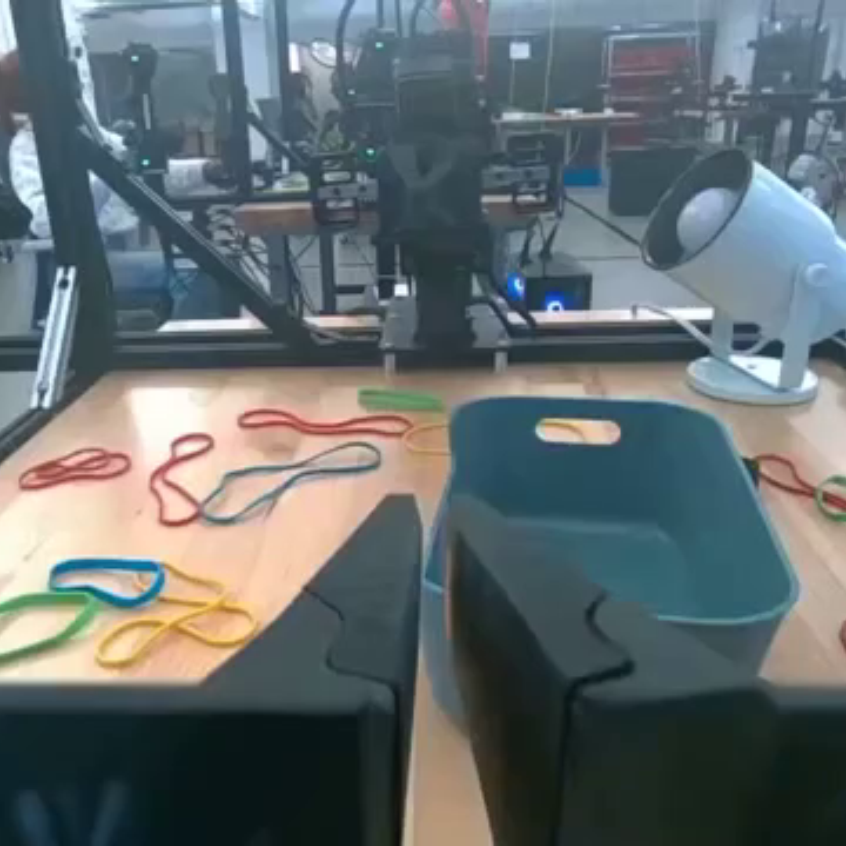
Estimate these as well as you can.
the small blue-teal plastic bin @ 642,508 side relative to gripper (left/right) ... Right.
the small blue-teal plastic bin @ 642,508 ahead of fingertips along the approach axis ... 29.9 centimeters.
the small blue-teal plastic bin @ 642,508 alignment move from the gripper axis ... Right 15.4 centimeters, down 14.4 centimeters.
